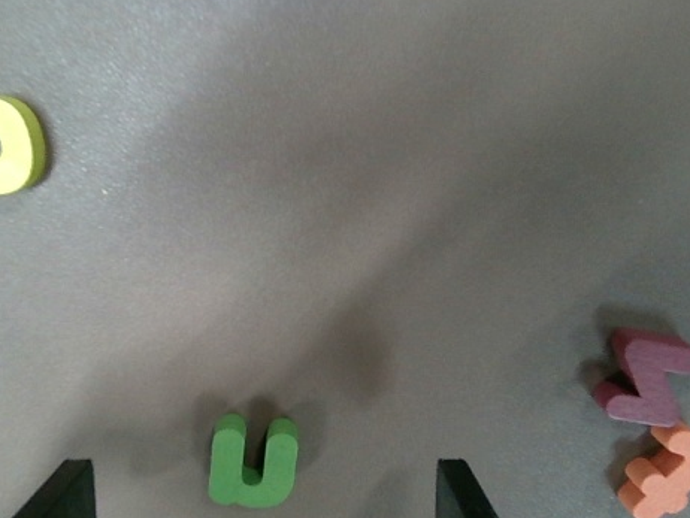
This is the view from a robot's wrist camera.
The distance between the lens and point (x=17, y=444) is 15.6cm.
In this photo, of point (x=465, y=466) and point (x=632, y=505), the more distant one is point (x=632, y=505).
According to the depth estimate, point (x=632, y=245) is 15.9cm from the camera.
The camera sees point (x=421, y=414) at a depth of 16.6cm.
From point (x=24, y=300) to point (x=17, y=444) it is 4.3cm.
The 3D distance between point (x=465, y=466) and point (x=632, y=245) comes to 7.3cm.
